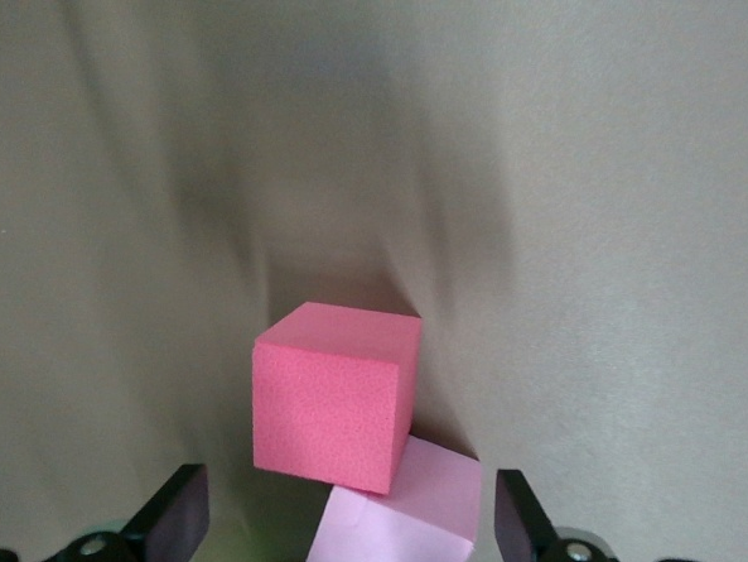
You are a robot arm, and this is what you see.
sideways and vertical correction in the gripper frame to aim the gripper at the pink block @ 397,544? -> 0.02 m right; 0.04 m down
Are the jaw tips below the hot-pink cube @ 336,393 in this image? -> yes
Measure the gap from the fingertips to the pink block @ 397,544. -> 0.06 m
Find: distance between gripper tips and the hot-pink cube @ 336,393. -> 0.04 m
